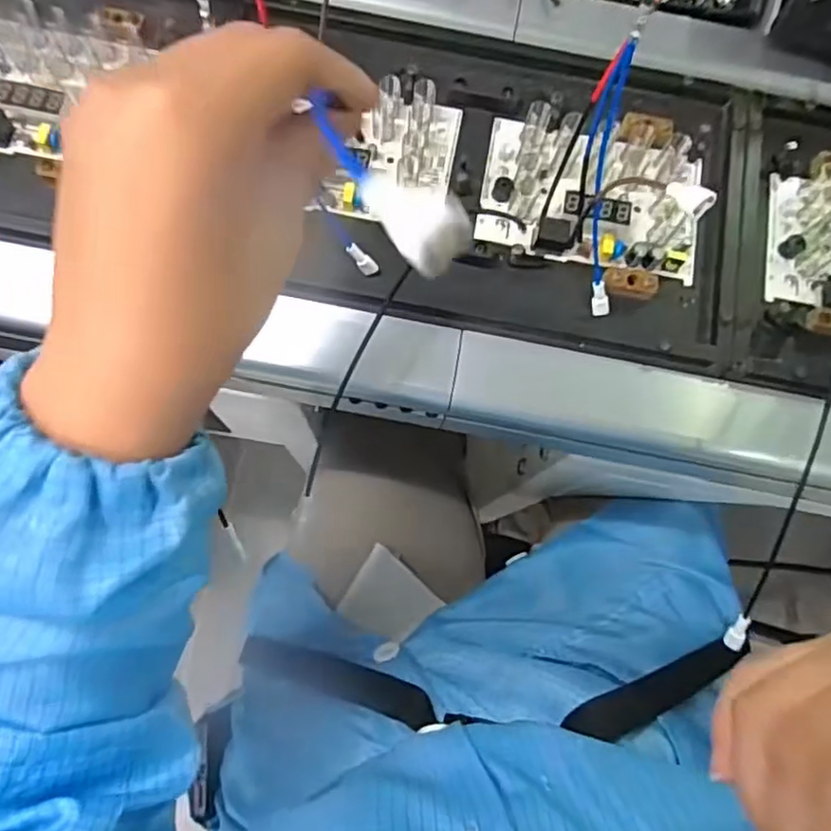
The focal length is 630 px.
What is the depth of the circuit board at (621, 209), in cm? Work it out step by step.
Edge pixels: (488, 152), (715, 197)
True size ≈ 14.2 cm
Apparent size = √((715 − 488)² + (197 − 152)²) = 231 px
Depth = focal length × true size ÷ apparent size = 630 × 14.2 ÷ 231 = 38.7 cm
